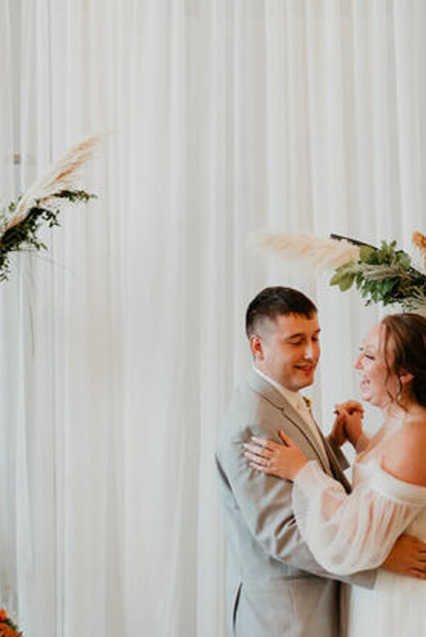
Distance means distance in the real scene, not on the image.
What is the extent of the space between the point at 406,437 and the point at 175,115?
239cm

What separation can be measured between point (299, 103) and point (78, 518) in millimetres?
1725

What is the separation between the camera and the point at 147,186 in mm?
5721

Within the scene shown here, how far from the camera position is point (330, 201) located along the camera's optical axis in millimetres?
5596

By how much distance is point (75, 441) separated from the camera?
568 centimetres

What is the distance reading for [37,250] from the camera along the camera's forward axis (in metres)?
5.79

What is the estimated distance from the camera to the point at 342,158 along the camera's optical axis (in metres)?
5.57

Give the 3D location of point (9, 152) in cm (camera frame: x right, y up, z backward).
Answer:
(-77, 63, -590)

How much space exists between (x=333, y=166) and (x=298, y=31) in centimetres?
51

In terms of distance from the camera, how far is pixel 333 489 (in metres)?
3.65

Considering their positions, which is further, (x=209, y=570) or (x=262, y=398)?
(x=209, y=570)

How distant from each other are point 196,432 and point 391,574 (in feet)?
6.90

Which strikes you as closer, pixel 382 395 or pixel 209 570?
pixel 382 395

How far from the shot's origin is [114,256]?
5.74m

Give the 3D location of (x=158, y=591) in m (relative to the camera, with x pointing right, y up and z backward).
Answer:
(-0.20, -1.02, -5.62)

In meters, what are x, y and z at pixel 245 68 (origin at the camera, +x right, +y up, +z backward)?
(0.12, 0.91, -5.71)

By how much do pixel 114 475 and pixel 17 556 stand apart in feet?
1.59

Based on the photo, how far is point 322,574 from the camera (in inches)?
144

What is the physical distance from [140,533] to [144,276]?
96cm

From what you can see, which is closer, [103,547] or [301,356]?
[301,356]

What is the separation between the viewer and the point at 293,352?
12.6 ft
